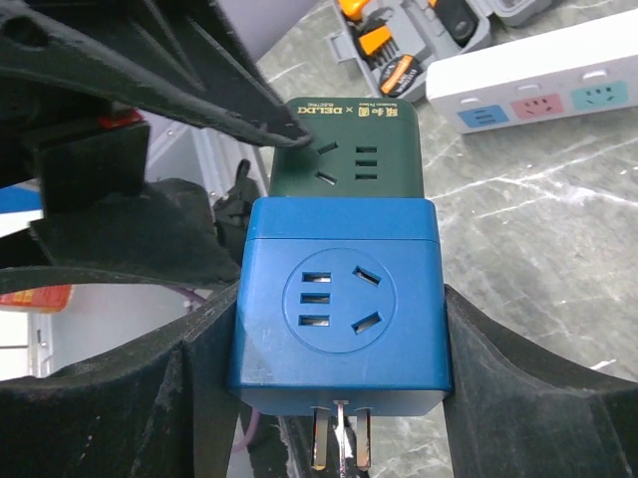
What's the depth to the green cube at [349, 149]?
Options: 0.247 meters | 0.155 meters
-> 0.155 meters
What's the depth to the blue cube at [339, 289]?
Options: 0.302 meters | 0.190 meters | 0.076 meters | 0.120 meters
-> 0.120 meters
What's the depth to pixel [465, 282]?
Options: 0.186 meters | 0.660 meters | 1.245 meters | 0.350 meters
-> 0.350 meters
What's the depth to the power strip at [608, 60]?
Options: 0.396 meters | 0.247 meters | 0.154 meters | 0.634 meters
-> 0.247 meters
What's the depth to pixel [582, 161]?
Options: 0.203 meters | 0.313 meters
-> 0.313 meters
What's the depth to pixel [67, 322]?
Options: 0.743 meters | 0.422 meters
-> 0.743 meters
